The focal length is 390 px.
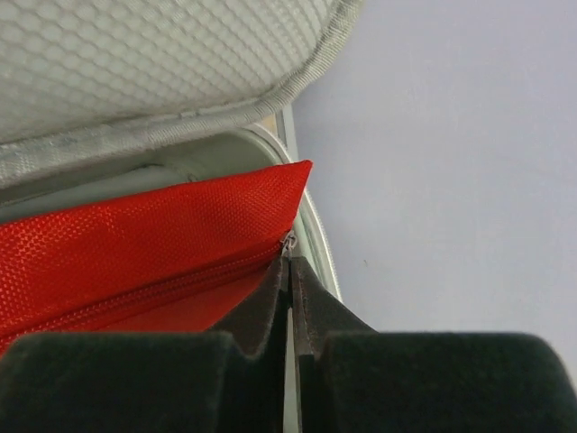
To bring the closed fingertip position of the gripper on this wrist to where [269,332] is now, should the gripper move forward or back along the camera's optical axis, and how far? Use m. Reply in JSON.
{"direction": "back", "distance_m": 0.072}

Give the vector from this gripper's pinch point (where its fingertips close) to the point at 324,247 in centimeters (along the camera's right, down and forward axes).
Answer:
(1.7, -0.3, 3.8)

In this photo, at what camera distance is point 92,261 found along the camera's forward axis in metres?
0.129

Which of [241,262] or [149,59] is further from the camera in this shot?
[241,262]

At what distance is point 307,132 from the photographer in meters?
0.324

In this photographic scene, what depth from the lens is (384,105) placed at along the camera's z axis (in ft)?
0.900

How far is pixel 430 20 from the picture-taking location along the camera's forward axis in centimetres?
24.2

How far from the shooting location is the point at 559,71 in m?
0.195

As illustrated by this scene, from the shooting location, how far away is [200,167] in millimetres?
206

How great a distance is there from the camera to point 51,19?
2.94 inches

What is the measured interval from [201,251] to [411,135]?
0.177 m

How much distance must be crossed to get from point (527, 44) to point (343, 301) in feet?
0.701

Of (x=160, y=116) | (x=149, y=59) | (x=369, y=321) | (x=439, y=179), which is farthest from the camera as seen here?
(x=369, y=321)

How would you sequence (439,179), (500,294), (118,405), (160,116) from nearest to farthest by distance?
(118,405) < (160,116) < (500,294) < (439,179)

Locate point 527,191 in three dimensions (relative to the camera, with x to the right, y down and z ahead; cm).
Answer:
(13.2, -1.4, 21.2)

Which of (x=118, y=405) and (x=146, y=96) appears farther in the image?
(x=146, y=96)

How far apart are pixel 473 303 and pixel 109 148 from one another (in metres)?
0.225

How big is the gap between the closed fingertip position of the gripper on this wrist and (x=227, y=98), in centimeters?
6.3

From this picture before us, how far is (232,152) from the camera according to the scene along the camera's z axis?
18.5cm

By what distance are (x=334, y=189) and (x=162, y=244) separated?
196 millimetres

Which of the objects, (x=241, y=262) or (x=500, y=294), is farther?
(x=500, y=294)

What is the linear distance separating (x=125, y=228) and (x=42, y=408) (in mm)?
108

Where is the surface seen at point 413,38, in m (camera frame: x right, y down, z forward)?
(0.081, -0.115, 0.252)

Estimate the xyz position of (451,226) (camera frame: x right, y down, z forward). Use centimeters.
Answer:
(10.4, 0.7, 24.9)

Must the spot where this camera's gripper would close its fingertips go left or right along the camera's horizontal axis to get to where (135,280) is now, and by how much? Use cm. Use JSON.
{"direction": "left", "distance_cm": 5.4}

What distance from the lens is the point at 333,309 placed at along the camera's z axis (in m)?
0.092

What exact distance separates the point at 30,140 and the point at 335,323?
0.085m
